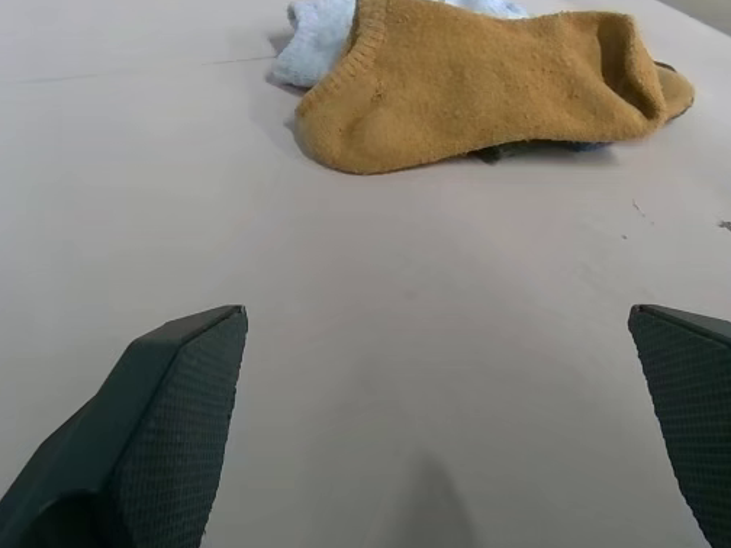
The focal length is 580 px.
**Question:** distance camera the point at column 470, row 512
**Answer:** 12.5 cm

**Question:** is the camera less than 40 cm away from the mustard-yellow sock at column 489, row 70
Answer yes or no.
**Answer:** Yes

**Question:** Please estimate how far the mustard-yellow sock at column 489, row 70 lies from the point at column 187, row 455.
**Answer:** 22.6 cm

